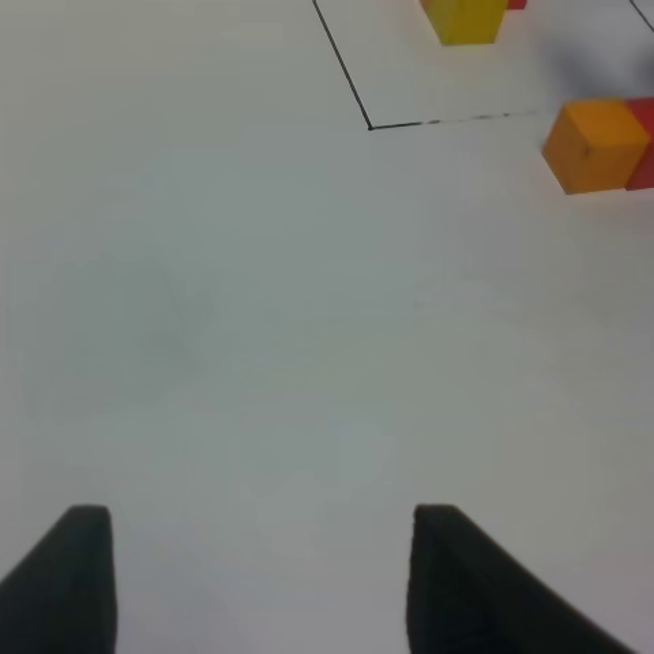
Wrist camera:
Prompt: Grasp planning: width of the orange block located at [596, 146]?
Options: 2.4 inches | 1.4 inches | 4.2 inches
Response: 2.4 inches

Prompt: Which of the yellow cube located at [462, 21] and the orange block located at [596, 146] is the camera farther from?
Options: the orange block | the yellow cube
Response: the yellow cube

